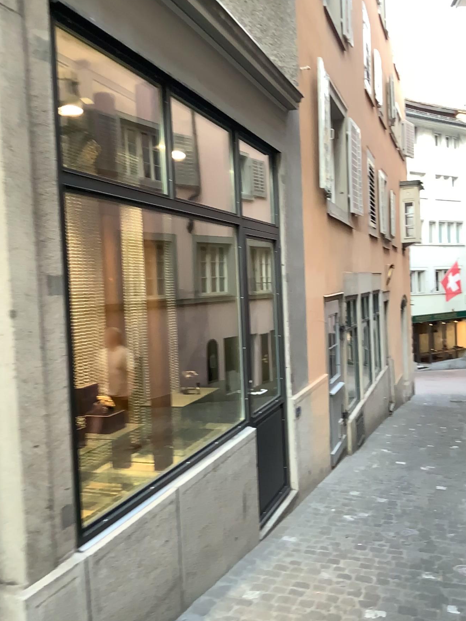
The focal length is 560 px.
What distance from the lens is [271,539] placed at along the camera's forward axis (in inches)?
163

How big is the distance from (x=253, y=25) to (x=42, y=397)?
352 centimetres

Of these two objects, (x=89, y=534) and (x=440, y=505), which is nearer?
(x=89, y=534)

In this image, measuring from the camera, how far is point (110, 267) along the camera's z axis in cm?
360

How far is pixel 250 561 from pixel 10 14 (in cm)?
334

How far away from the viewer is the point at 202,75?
141 inches

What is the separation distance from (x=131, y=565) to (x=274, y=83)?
3754 millimetres

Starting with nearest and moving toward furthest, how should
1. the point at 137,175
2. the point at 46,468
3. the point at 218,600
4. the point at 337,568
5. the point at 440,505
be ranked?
1. the point at 46,468
2. the point at 137,175
3. the point at 218,600
4. the point at 337,568
5. the point at 440,505

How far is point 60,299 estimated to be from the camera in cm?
222

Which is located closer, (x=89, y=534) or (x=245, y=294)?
(x=89, y=534)

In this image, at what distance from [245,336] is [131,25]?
2.26 m

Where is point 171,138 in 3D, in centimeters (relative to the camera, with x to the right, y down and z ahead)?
(-35, -98, 318)

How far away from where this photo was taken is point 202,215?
3458 millimetres

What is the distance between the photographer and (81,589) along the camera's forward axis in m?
2.25

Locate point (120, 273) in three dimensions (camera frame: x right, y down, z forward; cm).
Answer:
(-73, -25, 370)

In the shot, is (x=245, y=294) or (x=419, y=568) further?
(x=245, y=294)

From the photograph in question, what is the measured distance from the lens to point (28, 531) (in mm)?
2045

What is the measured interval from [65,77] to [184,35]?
100 centimetres

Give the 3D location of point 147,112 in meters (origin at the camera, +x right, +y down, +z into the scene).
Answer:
(-0.46, -1.08, 3.04)

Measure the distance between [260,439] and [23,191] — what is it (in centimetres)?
297

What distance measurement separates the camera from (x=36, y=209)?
212 cm

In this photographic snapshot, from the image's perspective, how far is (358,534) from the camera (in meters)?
4.23

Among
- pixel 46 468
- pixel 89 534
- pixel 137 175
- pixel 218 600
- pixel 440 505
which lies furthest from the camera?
pixel 440 505
